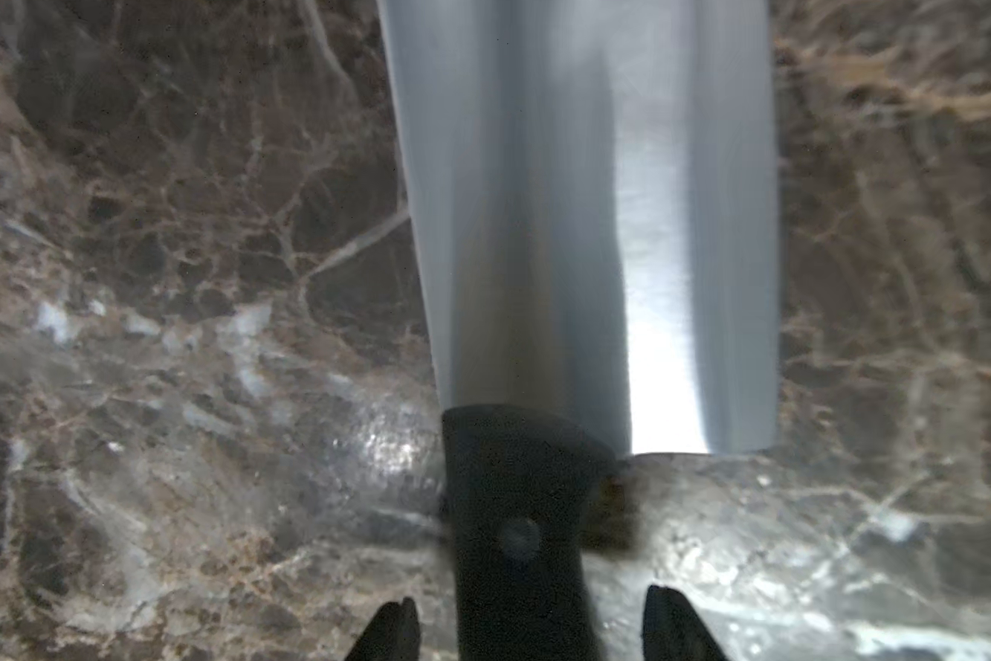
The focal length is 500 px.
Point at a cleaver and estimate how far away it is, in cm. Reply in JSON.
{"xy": [575, 24], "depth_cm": 8.9}
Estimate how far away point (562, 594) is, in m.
0.092
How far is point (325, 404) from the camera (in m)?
0.107
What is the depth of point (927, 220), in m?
0.091
